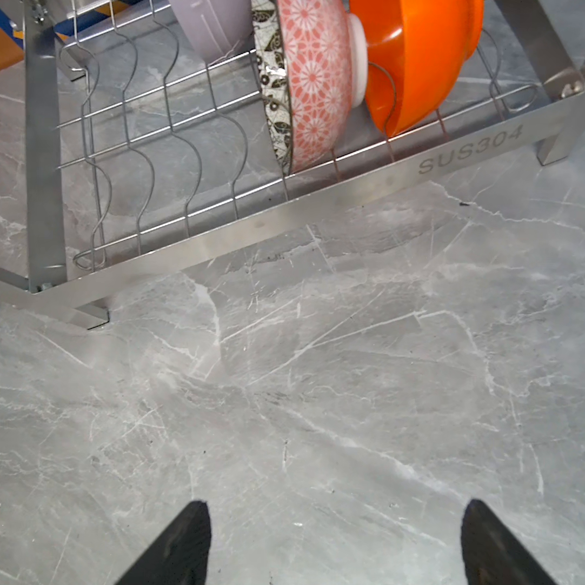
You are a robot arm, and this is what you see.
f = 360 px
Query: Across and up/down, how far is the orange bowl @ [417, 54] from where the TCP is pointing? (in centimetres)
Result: 4.1 centimeters right; 11.6 centimeters up.
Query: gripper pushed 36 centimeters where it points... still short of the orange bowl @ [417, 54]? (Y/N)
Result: N.
